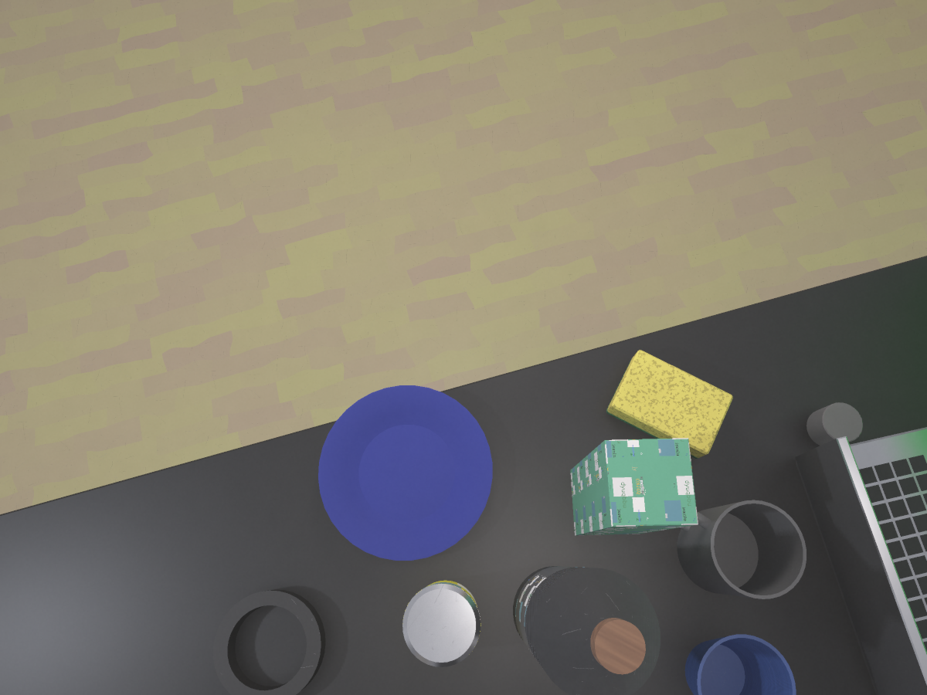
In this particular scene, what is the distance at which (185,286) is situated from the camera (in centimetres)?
180.4

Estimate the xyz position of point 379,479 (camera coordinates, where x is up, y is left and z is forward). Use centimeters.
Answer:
(-13.8, 8.8, 76.0)

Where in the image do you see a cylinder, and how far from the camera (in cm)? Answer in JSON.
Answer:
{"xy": [834, 423], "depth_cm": 74.1}

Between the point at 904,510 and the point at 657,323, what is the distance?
1.06 meters

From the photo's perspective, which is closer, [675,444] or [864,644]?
[675,444]

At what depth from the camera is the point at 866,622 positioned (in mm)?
659

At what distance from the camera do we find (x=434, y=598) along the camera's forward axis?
0.61 meters

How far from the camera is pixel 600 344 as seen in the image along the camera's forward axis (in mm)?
1758

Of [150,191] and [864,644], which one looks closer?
[864,644]

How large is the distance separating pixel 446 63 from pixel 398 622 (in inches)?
64.73

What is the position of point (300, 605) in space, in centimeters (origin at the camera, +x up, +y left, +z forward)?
(-25.1, 15.8, 70.6)

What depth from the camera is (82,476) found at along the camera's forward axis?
167.2 cm

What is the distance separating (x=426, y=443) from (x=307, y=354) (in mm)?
1042

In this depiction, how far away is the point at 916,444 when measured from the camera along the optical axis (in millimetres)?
760

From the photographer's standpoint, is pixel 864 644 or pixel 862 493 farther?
pixel 864 644

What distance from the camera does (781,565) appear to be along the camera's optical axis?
67.8 cm

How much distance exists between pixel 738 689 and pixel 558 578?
0.32 meters

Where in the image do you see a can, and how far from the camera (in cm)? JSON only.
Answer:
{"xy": [442, 624], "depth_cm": 60.9}

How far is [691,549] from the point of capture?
2.278 feet
